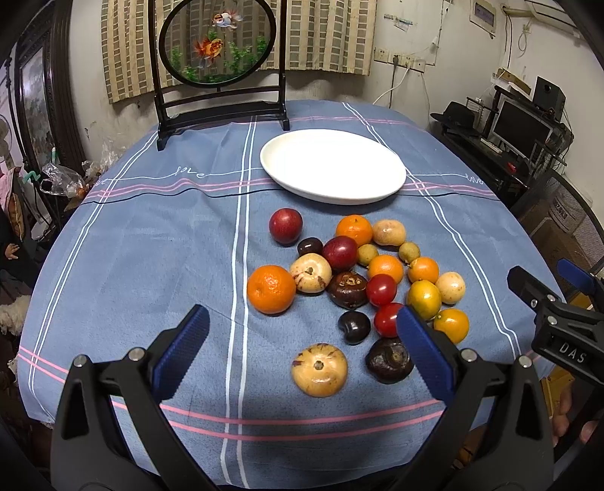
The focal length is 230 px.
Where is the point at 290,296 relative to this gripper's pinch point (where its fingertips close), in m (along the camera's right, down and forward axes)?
(-0.010, 0.017, 0.076)

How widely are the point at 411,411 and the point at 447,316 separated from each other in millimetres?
98

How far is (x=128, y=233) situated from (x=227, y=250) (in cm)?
17.8

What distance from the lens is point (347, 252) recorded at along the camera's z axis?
237mm

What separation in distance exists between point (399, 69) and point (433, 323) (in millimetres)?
1390

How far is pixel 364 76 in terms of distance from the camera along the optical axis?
1.018m

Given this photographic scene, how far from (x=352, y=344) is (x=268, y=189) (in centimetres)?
25.6

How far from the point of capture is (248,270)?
0.246 m

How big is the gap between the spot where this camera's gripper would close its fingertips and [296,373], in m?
0.076

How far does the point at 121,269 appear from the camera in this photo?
237 millimetres

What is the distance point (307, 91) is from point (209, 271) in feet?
3.881

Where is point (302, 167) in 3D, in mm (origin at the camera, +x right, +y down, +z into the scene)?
(1, -130, 403)

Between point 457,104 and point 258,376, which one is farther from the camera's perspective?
point 457,104

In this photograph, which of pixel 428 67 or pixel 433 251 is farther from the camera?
pixel 428 67

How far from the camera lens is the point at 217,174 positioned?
1.281 ft

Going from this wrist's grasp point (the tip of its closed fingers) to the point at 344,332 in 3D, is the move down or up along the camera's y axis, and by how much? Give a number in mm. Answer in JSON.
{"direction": "down", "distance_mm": 49}

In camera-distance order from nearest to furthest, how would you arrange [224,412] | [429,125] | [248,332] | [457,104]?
[224,412] < [248,332] < [457,104] < [429,125]

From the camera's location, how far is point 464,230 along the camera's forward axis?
305 mm

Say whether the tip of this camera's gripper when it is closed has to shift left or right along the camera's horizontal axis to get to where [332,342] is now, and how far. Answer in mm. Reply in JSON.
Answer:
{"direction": "right", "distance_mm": 28}

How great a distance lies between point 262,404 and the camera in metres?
0.152

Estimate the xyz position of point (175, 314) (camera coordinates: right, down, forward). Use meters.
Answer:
(-0.131, 0.077, 0.207)

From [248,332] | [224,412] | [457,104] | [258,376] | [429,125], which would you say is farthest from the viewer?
[429,125]

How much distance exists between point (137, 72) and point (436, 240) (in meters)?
1.420

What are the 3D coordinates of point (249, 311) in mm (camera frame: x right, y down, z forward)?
(-51, 71, 218)

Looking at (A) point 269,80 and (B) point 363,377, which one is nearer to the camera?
(B) point 363,377

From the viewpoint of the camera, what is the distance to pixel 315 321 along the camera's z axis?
0.702 feet

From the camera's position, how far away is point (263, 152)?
0.381 meters
